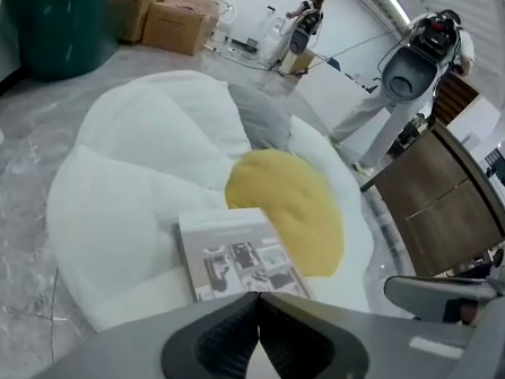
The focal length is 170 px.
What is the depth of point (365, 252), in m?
0.468
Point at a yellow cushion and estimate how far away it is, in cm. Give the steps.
Location: (273, 181)
Edge pixels: (241, 160), (343, 253)
Span in the image = sqrt((343 - 241)^2 + (253 - 160)^2) = 138 px
True span: about 35.3 cm
Distance from the camera = focal length * true span / span in the image = 170 * 35.3 / 138 = 43.5 cm
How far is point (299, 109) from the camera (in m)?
1.607
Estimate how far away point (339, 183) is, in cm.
52.6
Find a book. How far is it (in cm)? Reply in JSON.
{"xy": [233, 249], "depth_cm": 25.2}
